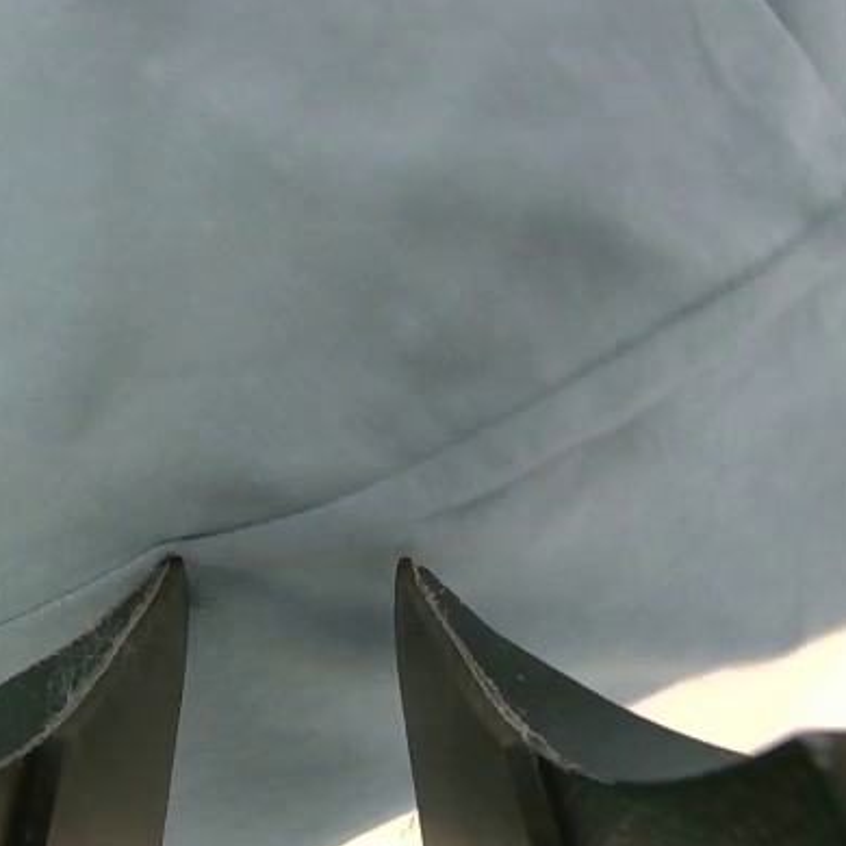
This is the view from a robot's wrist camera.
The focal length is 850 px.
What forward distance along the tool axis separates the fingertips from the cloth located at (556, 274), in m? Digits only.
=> 0.045
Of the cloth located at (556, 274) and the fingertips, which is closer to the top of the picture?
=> the cloth located at (556, 274)
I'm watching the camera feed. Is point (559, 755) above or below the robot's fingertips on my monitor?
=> below
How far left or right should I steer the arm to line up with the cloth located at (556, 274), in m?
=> right: 0.049
